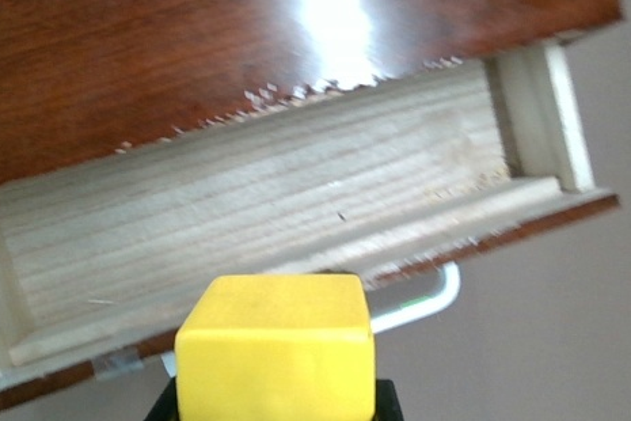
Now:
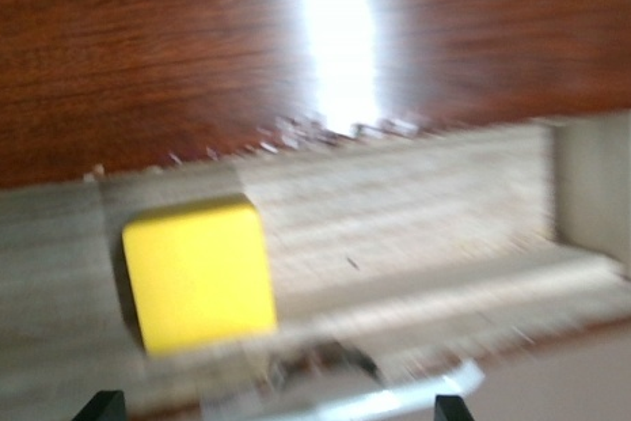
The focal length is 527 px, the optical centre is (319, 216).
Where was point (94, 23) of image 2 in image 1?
[111, 46]
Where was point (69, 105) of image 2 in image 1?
[102, 103]
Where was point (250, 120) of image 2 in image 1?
[225, 95]
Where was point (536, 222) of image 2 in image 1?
[494, 163]
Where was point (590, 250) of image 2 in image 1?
[541, 176]
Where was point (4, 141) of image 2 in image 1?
[63, 134]
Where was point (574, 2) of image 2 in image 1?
out of view
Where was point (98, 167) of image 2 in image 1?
[126, 143]
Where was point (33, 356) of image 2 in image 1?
[100, 317]
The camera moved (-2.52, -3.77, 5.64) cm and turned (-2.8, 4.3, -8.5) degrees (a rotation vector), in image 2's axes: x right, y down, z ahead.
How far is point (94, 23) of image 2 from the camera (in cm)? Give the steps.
In image 1: (111, 46)
Lens distortion: small
Corrected for the turn = (111, 46) rotated by (2.8, -4.3, 8.5) degrees = (91, -22)
Shift in y = -22 - 23 = -45 px
Pixels from centre = -22 - 216 = -238 px
Depth = (focal length * move down - pixels from centre * move ahead) / shift = (527 * (-3.77) - (-238) * 5.64) / (-45) = (-1986.79 - (-1342.32)) / (-45) = -644.47 / (-45) = 14.3 cm
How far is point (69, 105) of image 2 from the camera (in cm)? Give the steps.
In image 1: (102, 103)
Lens distortion: small
Corrected for the turn = (102, 103) rotated by (2.8, -4.3, 8.5) degrees = (73, 36)
Shift in y = 36 - 105 = -69 px
Pixels from centre = 36 - 216 = -180 px
Depth = (focal length * move down - pixels from centre * move ahead) / shift = (527 * (-3.77) - (-180) * 5.64) / (-69) = (-1986.79 - (-1015.2)) / (-69) = -971.59 / (-69) = 14.1 cm
